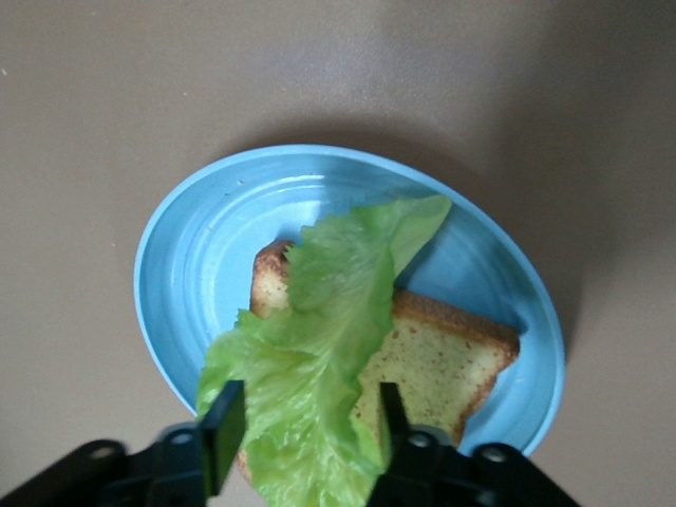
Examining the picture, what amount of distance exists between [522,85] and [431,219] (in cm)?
5.6

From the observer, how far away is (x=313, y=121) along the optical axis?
168mm

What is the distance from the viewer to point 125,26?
0.173 metres

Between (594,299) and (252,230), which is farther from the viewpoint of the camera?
(252,230)

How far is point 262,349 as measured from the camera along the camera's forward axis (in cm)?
16.0

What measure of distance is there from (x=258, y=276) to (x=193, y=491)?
0.346ft

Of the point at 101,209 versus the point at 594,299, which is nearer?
the point at 594,299

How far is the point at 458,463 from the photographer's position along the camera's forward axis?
0.110m

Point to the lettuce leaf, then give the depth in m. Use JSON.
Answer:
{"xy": [318, 338], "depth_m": 0.155}

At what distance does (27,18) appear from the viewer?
0.184 meters

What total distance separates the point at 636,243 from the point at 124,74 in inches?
8.89

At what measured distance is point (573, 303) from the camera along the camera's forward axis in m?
0.171

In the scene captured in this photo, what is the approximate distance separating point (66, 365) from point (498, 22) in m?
0.359

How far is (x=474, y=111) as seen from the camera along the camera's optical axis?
14.9 cm

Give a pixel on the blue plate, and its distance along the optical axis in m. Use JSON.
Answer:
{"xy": [191, 275], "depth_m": 0.215}

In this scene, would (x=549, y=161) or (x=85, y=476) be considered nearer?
(x=85, y=476)

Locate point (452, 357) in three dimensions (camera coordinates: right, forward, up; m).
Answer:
(0.046, 0.169, -0.043)

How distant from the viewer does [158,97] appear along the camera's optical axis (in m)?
0.183

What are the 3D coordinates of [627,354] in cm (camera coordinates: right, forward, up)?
(12.4, 17.5, -4.3)
